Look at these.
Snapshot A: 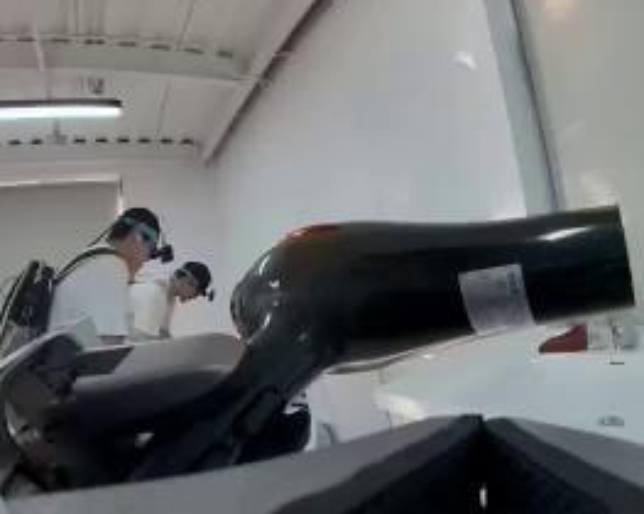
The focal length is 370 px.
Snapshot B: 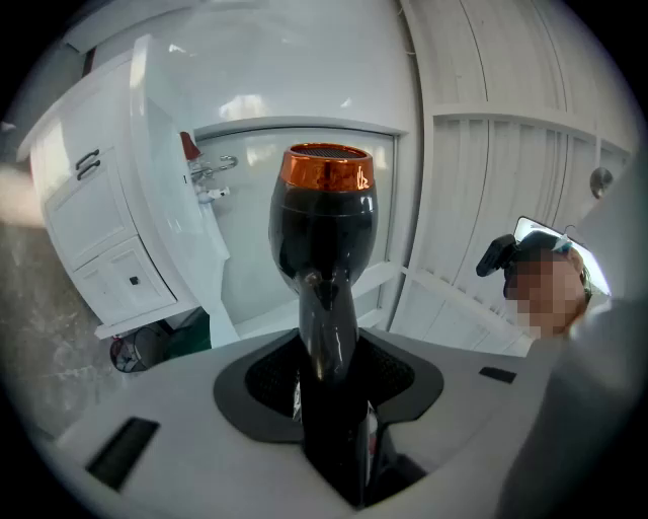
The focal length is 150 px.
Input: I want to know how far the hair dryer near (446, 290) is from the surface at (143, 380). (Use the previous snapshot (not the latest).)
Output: Roughly 13 centimeters.
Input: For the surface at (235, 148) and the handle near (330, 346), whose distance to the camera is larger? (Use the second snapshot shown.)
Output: The surface at (235, 148) is deeper.
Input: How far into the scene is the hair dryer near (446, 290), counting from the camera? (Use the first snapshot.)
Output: Close to 16 centimeters.
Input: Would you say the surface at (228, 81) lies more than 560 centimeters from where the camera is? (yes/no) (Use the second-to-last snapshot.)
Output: No.
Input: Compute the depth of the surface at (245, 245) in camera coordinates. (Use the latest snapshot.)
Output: 110 centimeters, roughly.
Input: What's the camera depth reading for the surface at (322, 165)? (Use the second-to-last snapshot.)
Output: It's about 221 centimeters away.
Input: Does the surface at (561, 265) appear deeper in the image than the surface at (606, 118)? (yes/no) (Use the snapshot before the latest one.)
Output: No.
